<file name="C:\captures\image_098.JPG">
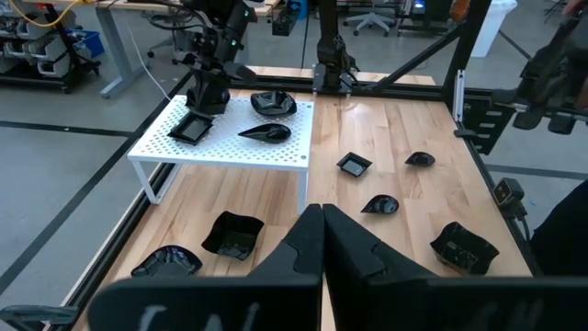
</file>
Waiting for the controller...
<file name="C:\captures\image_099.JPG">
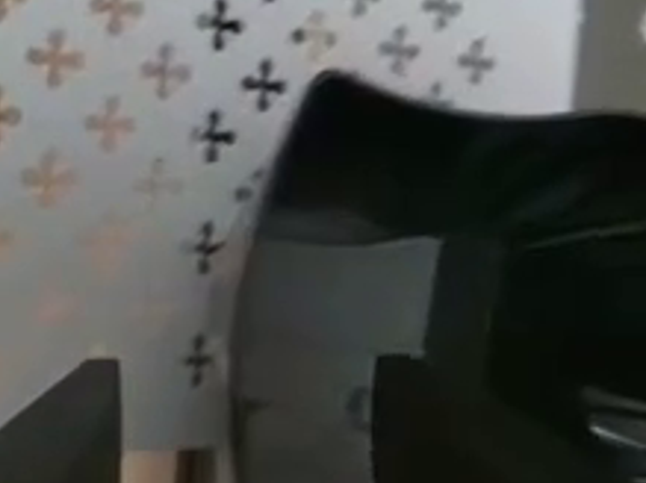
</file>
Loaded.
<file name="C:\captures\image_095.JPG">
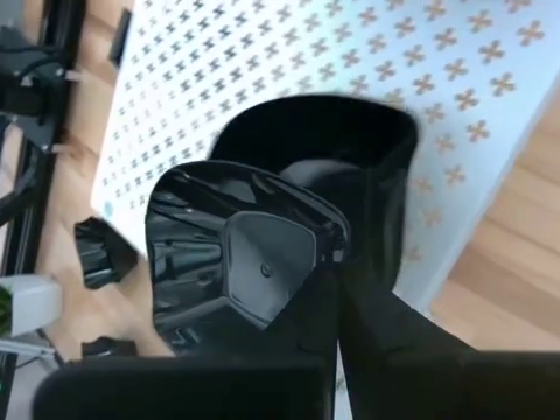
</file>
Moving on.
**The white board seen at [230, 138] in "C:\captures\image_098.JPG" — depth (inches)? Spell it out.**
twenty-two inches

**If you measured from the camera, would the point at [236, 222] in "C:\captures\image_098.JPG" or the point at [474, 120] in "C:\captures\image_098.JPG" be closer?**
the point at [236, 222] in "C:\captures\image_098.JPG"

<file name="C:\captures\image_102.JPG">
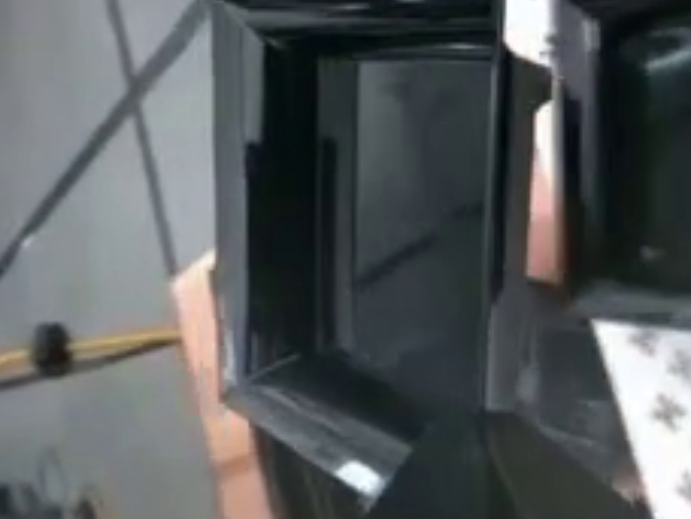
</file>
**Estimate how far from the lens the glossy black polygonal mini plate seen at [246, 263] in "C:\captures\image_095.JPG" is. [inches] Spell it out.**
five inches

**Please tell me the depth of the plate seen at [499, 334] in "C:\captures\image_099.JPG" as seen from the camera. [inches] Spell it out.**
six inches

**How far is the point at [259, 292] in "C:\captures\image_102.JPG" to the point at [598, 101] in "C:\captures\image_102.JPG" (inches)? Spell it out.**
three inches

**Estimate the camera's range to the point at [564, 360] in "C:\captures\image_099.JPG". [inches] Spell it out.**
six inches

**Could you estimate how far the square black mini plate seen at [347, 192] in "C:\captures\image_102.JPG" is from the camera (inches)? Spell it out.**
six inches

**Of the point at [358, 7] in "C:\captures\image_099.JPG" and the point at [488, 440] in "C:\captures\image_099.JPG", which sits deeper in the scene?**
the point at [358, 7] in "C:\captures\image_099.JPG"

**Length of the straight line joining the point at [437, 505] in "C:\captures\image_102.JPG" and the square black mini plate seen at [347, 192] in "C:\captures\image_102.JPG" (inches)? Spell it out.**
three inches

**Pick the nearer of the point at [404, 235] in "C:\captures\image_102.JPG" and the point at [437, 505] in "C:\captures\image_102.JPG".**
the point at [437, 505] in "C:\captures\image_102.JPG"

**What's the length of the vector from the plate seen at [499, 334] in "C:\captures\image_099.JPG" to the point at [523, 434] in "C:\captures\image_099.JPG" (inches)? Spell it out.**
two inches

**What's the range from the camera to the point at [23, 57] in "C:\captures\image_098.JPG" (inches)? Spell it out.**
ninety-eight inches

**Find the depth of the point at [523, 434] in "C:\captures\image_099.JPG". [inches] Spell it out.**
three inches

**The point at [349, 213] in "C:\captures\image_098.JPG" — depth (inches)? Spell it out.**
twenty-three inches

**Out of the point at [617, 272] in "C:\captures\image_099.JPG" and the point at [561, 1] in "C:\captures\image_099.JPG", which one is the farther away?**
the point at [561, 1] in "C:\captures\image_099.JPG"

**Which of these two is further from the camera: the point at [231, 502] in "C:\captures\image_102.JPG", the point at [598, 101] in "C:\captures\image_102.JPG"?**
the point at [231, 502] in "C:\captures\image_102.JPG"

